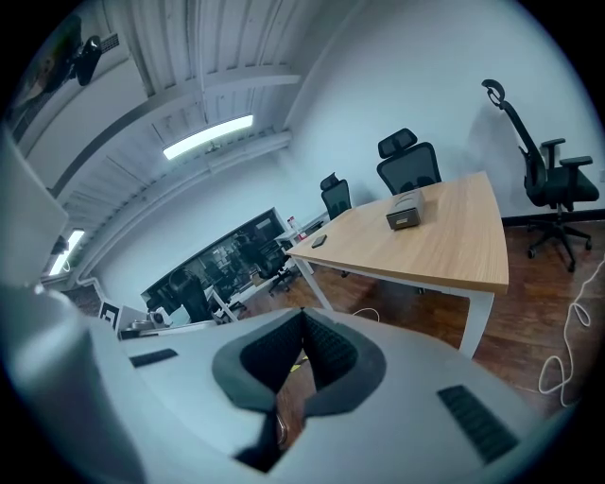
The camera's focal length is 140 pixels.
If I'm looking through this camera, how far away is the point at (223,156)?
It's about 210 cm away.
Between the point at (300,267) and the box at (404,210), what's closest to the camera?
The box at (404,210) is nearer the lens.
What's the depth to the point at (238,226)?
I'd say 304 cm.
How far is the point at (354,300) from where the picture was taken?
It's 130 cm away.
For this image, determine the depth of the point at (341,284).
Depth: 165 cm.
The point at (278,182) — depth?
The point at (278,182) sits about 326 cm away.
